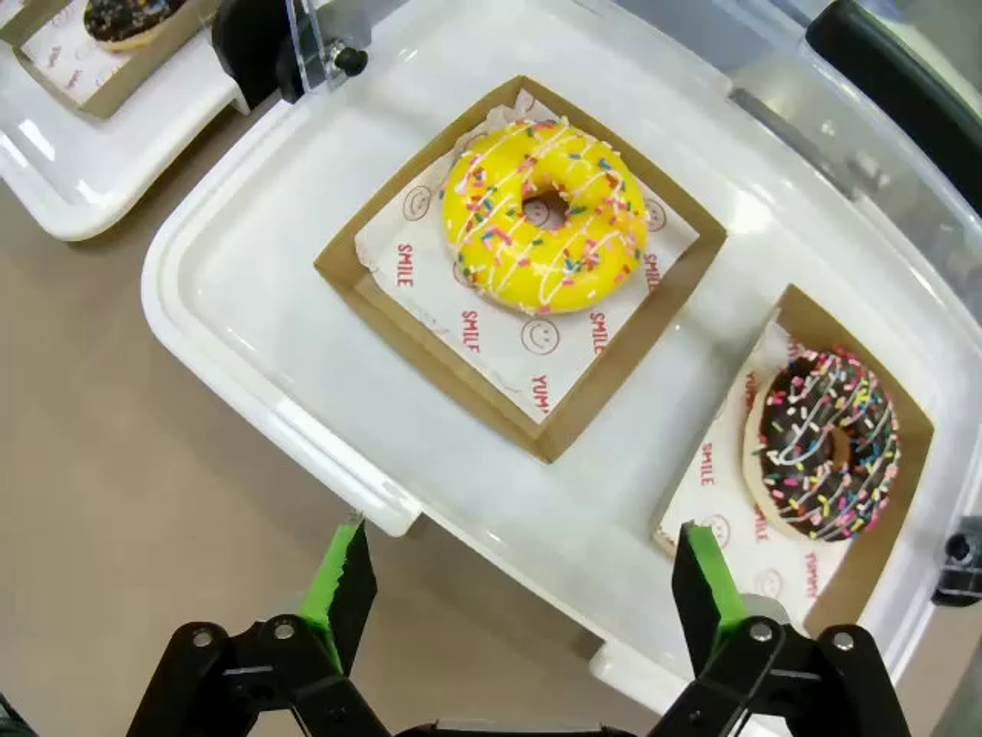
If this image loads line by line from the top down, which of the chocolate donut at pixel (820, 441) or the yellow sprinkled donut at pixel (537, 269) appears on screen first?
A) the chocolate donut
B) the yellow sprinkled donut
B)
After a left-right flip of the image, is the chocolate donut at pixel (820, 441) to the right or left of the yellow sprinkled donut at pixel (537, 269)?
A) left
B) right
A)
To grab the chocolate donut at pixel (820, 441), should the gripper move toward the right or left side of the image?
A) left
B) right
B)
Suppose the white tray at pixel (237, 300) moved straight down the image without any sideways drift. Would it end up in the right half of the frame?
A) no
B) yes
A)
